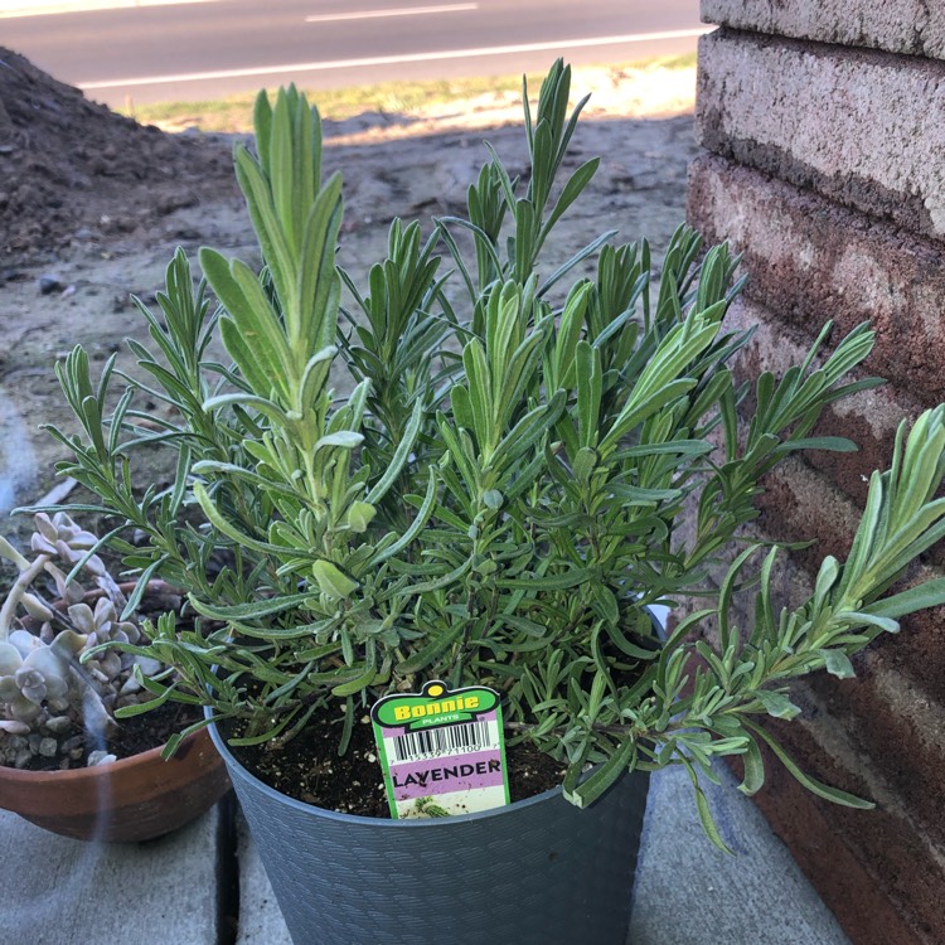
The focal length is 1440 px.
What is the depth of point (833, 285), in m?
0.787
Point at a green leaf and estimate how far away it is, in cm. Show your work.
Location: (250, 607)
Endpoints: (195, 610), (311, 597)
Size in pixels = sqrt((311 - 195)^2 + (610 - 597)^2) = 117 px
Real size ≈ 5.3 cm
Distance = focal length * real size / size in pixels = 1440 * 5.3 / 117 = 65.2 cm
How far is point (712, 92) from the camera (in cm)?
87.8
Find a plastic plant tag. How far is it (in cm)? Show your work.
Location: (441, 751)
Endpoints: (398, 693), (486, 809)
Size in pixels = sqrt((486 - 398)^2 + (809 - 693)^2) = 146 px
Real size ≈ 7.1 cm
Distance = focal length * real size / size in pixels = 1440 * 7.1 / 146 = 70.0 cm
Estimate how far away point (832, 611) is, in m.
0.646
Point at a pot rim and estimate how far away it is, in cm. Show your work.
Location: (407, 824)
Endpoints: (229, 779), (645, 771)
Size in pixels = sqrt((645 - 229)^2 + (779 - 771)^2) = 416 px
Real size ≈ 21.1 cm
Distance = focal length * real size / size in pixels = 1440 * 21.1 / 416 = 73.0 cm
